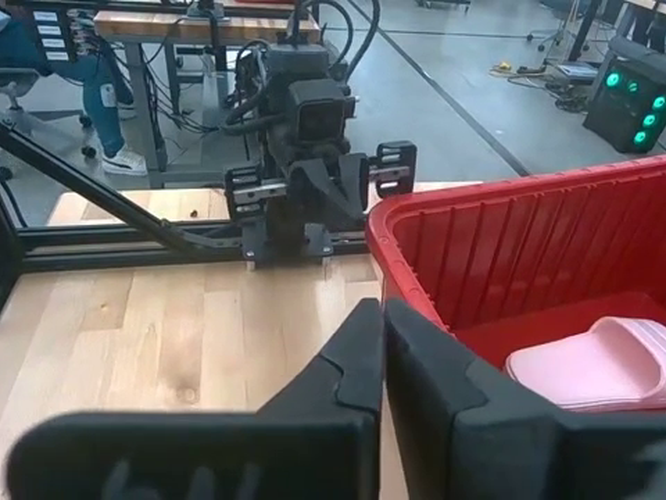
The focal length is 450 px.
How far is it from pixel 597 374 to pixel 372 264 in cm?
31.5

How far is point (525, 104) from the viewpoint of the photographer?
142.34 inches

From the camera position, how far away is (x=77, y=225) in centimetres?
66.8

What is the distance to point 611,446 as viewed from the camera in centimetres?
3.5

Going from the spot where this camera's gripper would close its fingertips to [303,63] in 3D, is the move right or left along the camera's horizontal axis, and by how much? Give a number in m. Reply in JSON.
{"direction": "left", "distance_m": 0.042}

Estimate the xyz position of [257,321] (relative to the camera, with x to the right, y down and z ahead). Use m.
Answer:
(-0.095, 0.090, 0.573)

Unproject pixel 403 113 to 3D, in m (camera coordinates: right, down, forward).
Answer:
(0.521, -1.013, 3.332)

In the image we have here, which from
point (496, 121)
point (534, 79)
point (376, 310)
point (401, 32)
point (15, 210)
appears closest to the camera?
point (376, 310)

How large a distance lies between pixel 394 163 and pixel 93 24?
1765 mm

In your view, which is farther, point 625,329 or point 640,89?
point 640,89

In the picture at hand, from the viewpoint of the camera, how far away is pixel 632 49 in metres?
3.020

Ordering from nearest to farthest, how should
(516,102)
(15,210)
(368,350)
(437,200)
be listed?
(368,350), (437,200), (15,210), (516,102)

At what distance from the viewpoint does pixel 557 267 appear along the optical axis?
21.53 inches

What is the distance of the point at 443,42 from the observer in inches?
190.85

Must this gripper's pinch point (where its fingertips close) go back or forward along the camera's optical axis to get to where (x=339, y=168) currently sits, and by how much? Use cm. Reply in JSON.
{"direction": "forward", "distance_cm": 29.9}

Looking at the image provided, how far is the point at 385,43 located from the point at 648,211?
183.12 inches

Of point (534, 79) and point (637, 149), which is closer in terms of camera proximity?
point (637, 149)

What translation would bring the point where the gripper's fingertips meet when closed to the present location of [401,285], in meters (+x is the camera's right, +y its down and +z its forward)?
(0.039, 0.009, 0.235)

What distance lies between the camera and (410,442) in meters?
0.087

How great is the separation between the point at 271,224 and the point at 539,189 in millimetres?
345

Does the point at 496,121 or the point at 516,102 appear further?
the point at 516,102

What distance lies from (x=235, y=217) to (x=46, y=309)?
318mm

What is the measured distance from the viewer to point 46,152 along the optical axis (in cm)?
52.0

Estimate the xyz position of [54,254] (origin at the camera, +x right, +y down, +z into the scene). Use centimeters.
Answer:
(-37.8, 0.7, 61.9)

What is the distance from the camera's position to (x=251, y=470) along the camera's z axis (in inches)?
1.39

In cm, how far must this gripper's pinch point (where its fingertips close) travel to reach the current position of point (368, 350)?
3.2

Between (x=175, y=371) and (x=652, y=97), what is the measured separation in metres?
3.289
